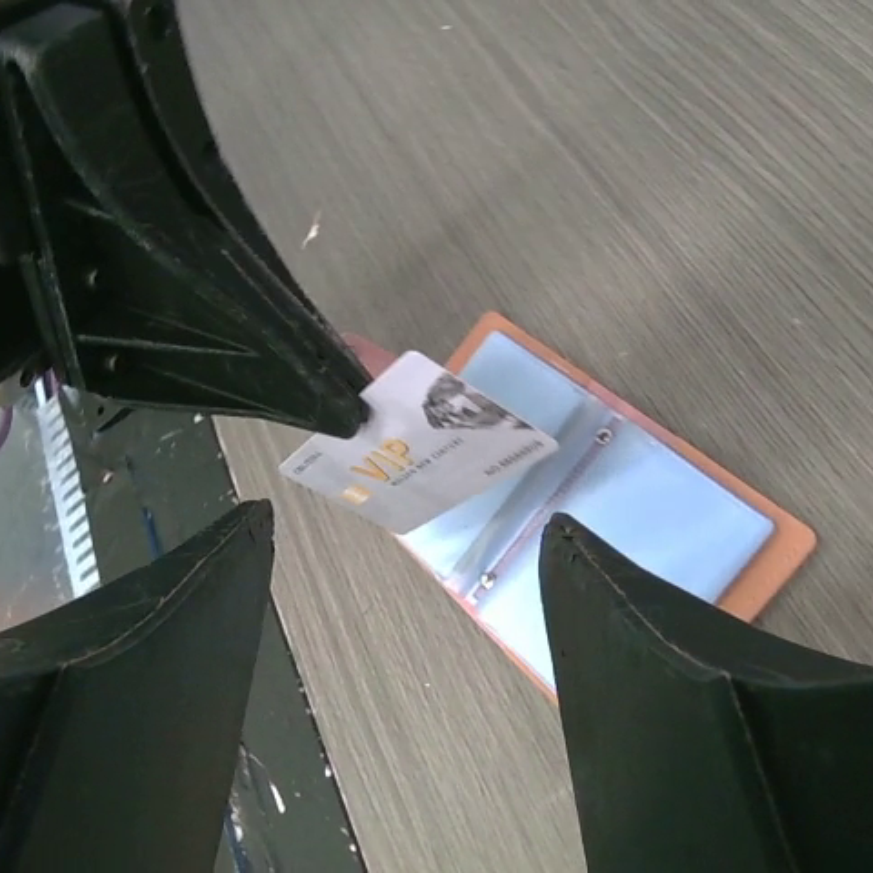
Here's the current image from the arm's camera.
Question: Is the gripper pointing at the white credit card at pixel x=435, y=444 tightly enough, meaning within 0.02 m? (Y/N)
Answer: N

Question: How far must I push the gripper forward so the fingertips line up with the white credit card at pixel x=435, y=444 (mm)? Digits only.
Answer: 51

